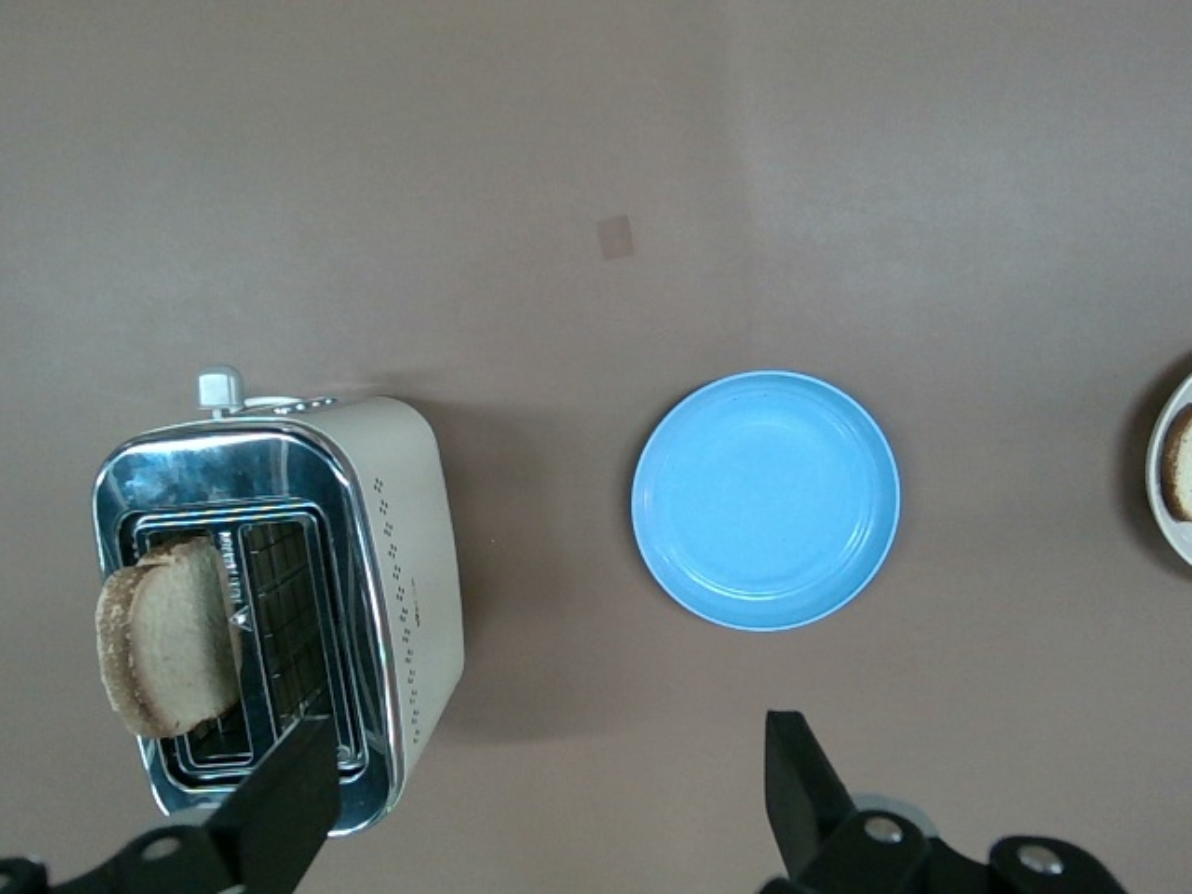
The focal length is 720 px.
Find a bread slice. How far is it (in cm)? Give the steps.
Location: (164, 634)
Edge pixels: (152, 550), (178, 735)
Apparent size = √((178 − 152)² + (735 − 550)²) = 187 px
Real size ≈ 9.8 cm
Distance = focal length × real size / apparent size = 720 × 9.8 / 187 = 37.7 cm
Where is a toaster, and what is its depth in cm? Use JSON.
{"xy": [280, 596], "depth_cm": 41.9}
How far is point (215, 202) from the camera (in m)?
0.536
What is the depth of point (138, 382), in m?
0.559
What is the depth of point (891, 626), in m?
0.572
